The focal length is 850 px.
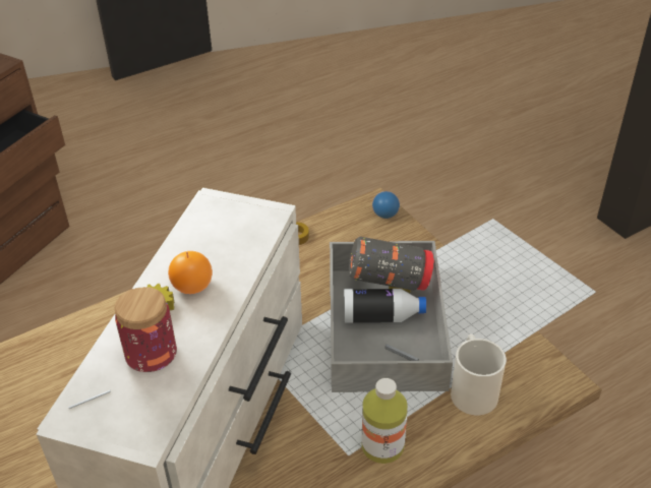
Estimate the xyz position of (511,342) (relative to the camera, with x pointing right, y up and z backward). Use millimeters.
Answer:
(333, -176, -1525)

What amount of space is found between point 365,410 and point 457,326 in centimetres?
33.8

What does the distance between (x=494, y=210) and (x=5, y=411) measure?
5.927 feet

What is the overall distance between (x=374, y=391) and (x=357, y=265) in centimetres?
28.7

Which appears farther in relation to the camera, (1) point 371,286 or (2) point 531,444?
(2) point 531,444

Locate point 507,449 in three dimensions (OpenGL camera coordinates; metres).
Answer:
(0.294, -0.333, -1.374)

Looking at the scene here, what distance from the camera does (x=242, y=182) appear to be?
2.939 m

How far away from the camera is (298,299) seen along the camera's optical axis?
147.8 centimetres

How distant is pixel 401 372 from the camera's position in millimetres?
1412

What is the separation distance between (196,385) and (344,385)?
382 mm

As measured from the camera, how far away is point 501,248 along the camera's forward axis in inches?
67.32

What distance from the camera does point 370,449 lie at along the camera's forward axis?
1.329 metres

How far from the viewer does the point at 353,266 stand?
1512 mm

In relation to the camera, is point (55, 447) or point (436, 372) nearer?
point (55, 447)

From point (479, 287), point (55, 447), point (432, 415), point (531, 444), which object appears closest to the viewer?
point (55, 447)

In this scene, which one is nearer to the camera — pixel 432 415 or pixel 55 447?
pixel 55 447

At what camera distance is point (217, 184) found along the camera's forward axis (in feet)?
9.621

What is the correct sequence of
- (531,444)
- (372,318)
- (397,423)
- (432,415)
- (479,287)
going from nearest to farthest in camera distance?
(397,423) < (432,415) < (372,318) < (479,287) < (531,444)

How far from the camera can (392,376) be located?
141.9cm

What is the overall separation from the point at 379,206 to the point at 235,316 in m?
0.621

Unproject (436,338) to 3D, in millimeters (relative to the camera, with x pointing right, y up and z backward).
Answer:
(201, -169, -1531)

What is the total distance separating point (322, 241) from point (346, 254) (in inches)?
4.41

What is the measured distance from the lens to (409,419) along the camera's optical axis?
140.4cm
